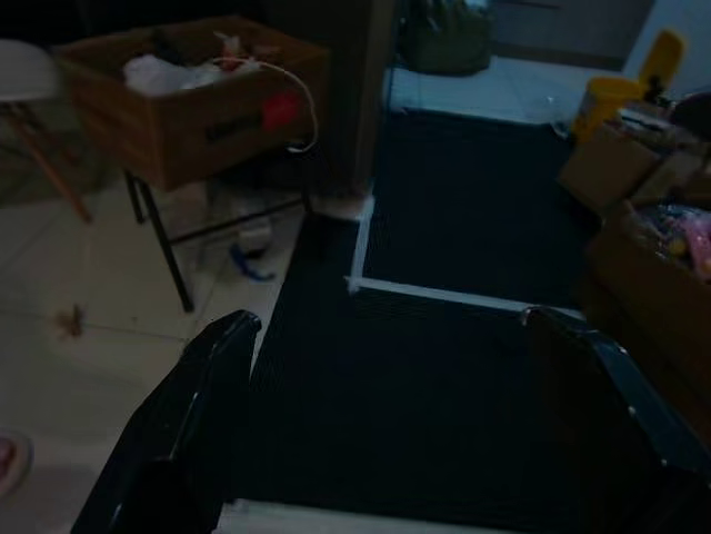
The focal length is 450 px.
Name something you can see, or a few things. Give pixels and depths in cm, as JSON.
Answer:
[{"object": "blue scrap", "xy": [247, 270], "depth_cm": 122.7}]

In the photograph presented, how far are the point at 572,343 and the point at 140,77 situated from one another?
2.855ft

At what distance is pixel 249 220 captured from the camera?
1.202 m

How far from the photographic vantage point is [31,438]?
2.793 feet

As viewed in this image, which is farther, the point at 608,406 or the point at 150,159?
the point at 150,159

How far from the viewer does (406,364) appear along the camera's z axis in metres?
1.032

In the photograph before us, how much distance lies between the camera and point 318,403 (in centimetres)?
94.3

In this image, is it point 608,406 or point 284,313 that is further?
point 284,313

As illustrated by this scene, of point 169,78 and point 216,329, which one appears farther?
point 169,78

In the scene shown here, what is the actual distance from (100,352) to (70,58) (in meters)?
0.604

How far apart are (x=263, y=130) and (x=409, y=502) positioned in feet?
2.551

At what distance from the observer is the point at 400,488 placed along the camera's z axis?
2.768ft

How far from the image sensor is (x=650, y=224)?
1.027 m

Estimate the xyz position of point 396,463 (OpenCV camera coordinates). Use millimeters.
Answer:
(70, 383, 872)

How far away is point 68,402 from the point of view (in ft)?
2.981

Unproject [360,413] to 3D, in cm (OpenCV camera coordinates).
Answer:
(0.1, 30.6, 93.4)

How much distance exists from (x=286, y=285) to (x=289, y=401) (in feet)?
1.121

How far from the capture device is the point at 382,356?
41.10 inches
